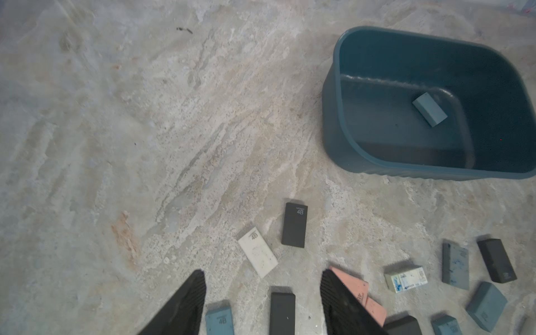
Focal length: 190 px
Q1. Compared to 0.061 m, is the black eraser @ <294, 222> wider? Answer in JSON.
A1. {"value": false}

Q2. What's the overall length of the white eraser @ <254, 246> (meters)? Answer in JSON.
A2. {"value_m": 0.044}

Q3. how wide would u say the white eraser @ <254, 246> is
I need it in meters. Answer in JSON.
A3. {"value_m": 0.024}

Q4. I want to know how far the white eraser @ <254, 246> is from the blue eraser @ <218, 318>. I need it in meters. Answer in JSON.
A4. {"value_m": 0.070}

